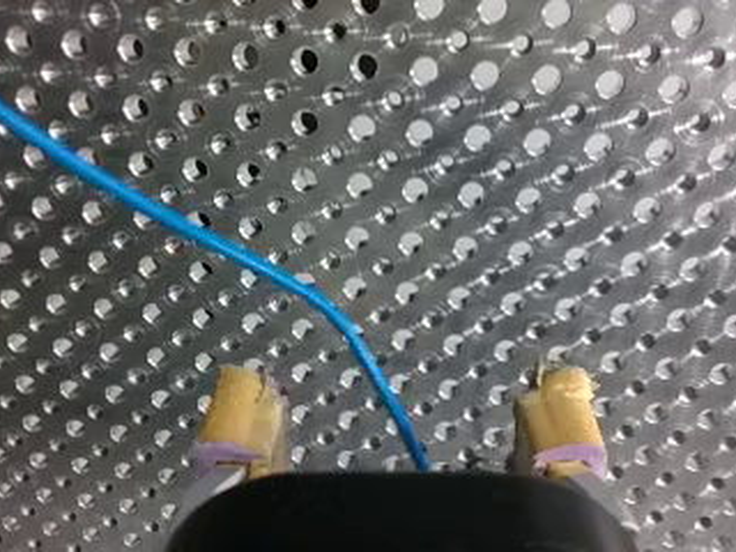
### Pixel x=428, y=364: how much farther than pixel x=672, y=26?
~2.4 inches.

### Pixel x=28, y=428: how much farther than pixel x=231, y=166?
~2.3 inches.

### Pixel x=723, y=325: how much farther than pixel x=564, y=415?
~5.1 inches.

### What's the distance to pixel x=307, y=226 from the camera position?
~10.2 inches.

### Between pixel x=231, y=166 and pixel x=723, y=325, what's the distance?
~7.3 inches.

